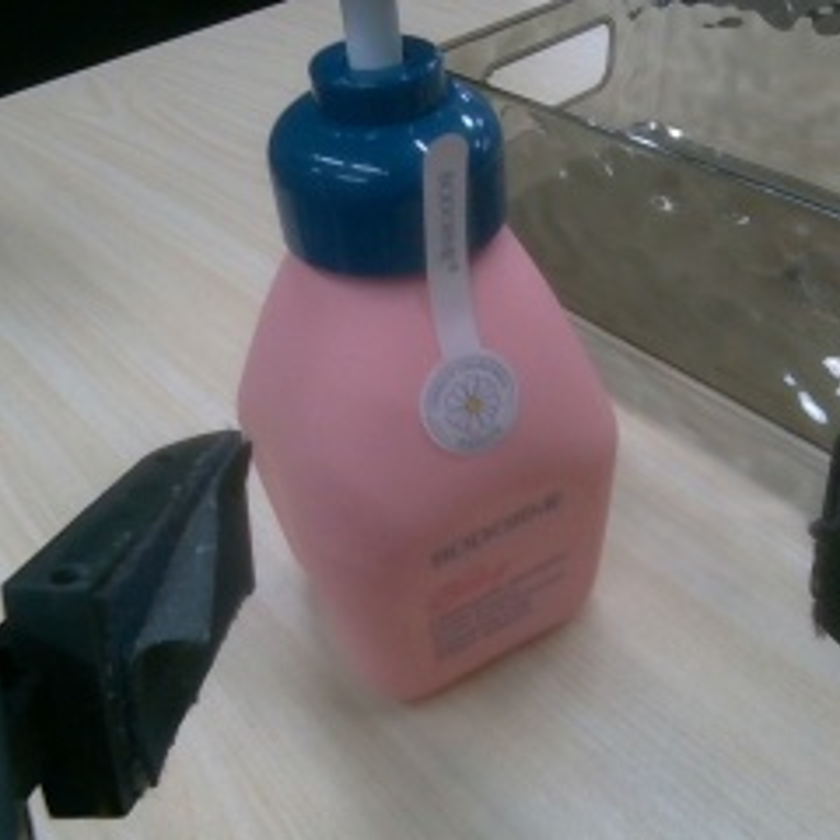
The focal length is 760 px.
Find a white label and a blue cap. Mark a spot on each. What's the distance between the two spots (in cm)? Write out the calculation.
White label: pixel (470, 397), depth ≈ 12.9 cm
Blue cap: pixel (355, 131), depth ≈ 11.1 cm
Offset across the image ≈ 4.2 cm
Depth offset = 12.9 - 11.1 = 1.8 cm
Distance = √(offset across the image² + depth offset²) = √(4.2² + 1.8²) = 4.6 cm
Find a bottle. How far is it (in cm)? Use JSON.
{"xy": [428, 421], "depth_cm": 12.8}
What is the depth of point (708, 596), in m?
0.20
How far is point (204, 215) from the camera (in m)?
0.36
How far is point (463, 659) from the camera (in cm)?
17.8
